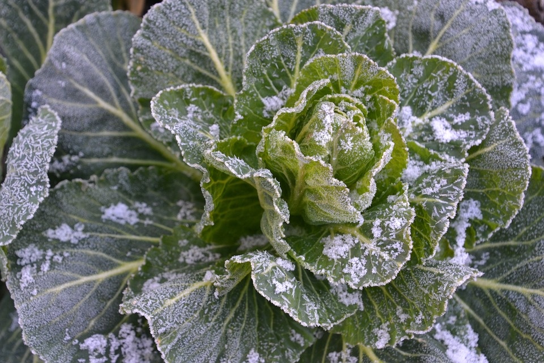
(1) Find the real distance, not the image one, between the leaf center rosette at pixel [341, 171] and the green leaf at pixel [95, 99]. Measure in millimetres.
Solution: Around 237mm
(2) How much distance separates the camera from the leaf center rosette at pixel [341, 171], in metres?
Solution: Around 0.513m
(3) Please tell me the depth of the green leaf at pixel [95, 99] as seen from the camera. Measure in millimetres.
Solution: Around 634mm
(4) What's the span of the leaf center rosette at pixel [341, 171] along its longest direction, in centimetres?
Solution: Around 15.8cm
